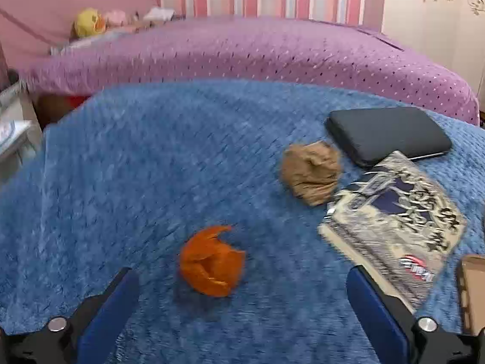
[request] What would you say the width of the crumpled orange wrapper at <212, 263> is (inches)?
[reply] 1.3 in.
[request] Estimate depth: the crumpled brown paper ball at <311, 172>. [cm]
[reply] 17.8 cm.
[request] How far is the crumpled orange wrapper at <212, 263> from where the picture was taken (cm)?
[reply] 13.0 cm.
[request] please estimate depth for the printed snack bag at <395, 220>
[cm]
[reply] 16.1 cm.
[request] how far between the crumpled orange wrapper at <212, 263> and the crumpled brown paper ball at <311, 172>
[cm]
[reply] 9.4 cm.
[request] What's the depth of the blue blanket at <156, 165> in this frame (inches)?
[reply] 8.4 in.
